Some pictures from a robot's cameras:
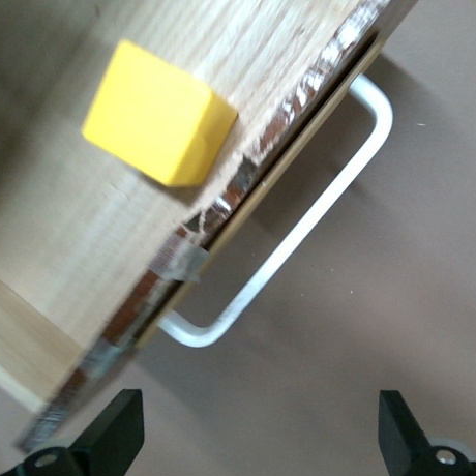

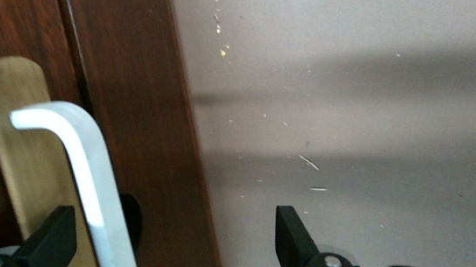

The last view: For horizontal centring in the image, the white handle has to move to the right.
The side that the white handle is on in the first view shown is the right.
